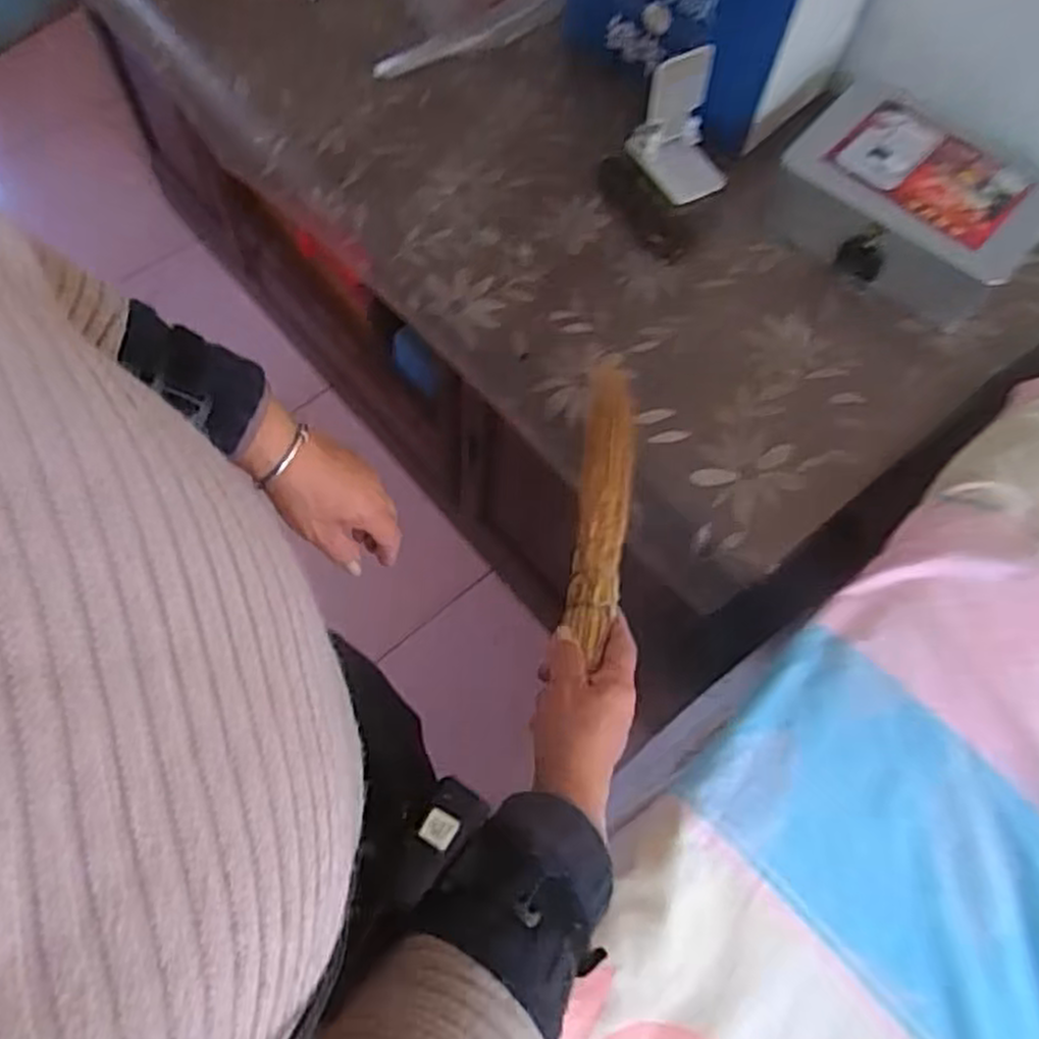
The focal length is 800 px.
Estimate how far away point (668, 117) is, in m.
0.818
